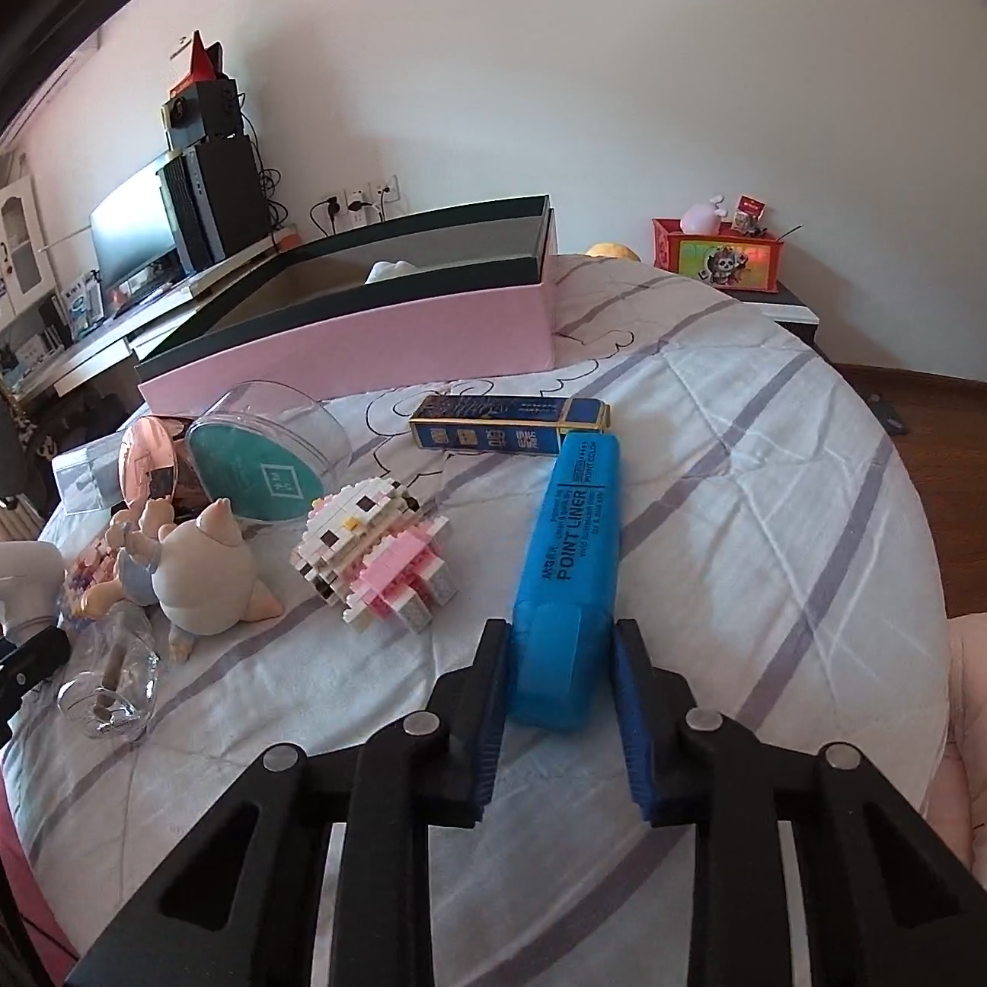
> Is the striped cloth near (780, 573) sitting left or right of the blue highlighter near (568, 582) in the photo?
right
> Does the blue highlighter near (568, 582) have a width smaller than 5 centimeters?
yes
